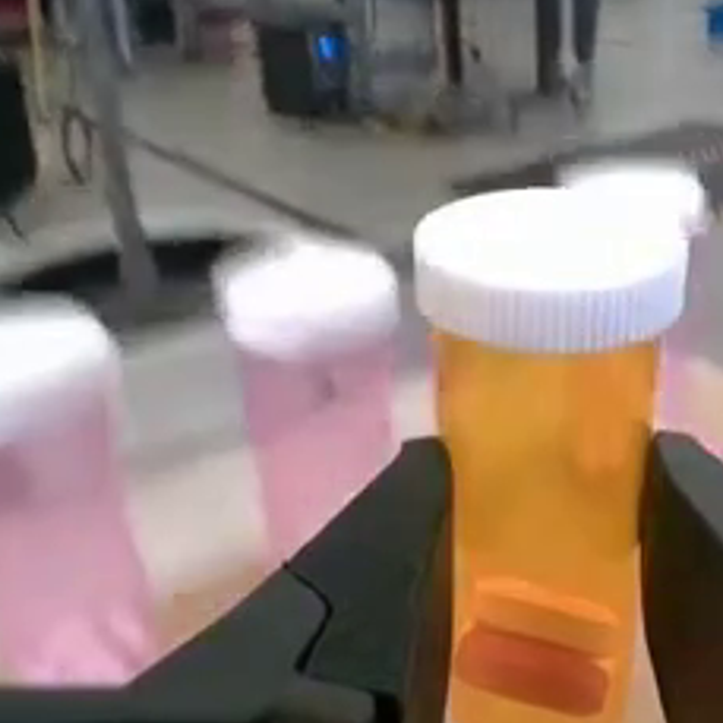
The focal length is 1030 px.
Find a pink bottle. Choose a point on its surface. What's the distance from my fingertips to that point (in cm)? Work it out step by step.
Where the fingertips would meet: at (537, 479), depth ≈ 10.9 cm
Pink bottle: at (310, 288), depth ≈ 15.5 cm
Ahead = object depth - fingertip depth = 15.5 - 10.9 = 4.6 cm
Right of the fingertips ≈ -3.0 cm
Down from the fingertips ≈ -2.1 cm
Total distance = √(ahead² + right² + down²) = √(4.6² + (-3.0)² + (-2.1)²) = 5.9 cm
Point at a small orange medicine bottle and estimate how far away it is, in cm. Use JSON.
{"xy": [547, 269], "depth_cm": 9.2}
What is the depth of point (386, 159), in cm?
401.0
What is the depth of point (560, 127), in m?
4.22
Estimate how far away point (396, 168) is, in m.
3.87
